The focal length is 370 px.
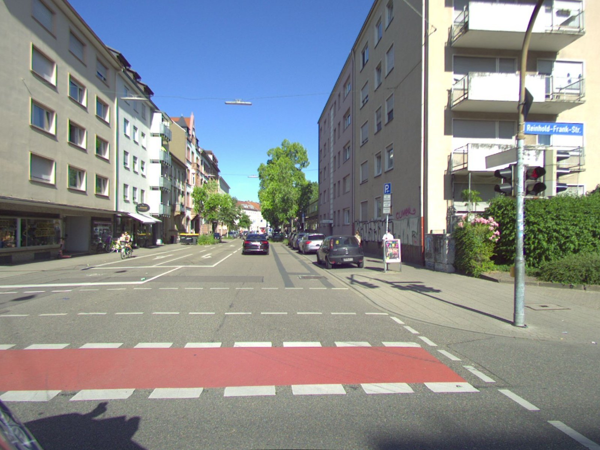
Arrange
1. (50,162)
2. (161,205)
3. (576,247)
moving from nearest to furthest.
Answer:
(576,247) → (50,162) → (161,205)

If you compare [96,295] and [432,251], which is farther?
[432,251]

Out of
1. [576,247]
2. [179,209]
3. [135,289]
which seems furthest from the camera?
[179,209]

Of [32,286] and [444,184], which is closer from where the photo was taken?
[32,286]

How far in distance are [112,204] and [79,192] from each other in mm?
5416

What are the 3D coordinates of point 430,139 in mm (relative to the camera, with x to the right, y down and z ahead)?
(5671, -3611, 16358)

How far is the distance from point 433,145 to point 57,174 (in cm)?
2065

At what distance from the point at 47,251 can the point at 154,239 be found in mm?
22412

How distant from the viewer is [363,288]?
35.4ft

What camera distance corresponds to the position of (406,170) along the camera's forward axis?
1886 cm

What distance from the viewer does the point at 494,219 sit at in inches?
509

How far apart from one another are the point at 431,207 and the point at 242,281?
9087mm

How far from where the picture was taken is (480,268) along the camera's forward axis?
41.1 ft

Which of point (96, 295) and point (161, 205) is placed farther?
point (161, 205)

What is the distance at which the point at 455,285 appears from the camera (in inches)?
429

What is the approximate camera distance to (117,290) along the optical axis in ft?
32.8

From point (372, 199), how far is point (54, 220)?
62.7 ft

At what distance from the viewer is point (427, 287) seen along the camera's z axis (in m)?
10.6

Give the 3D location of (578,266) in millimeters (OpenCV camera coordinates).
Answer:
(7648, 1114, 10386)

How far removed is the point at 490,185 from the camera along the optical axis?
1665cm

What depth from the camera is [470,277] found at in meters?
12.6

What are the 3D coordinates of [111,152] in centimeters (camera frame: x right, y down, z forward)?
(-1490, -562, 2939)

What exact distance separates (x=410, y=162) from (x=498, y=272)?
24.9ft
